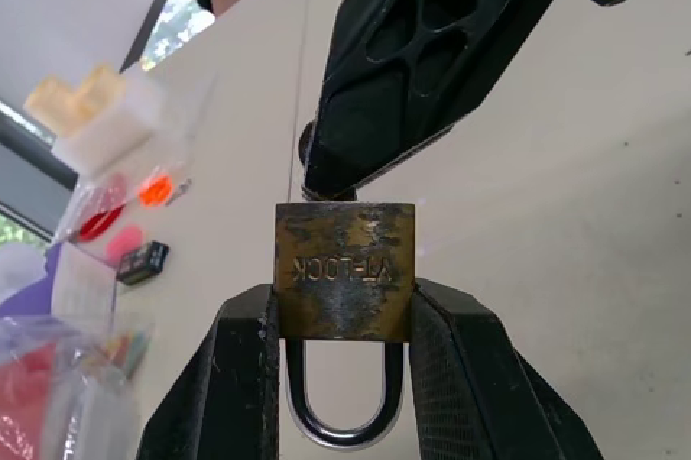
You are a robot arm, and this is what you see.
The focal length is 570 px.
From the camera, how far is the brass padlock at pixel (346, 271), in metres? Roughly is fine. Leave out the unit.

0.10

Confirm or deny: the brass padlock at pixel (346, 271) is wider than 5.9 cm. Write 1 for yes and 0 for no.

0

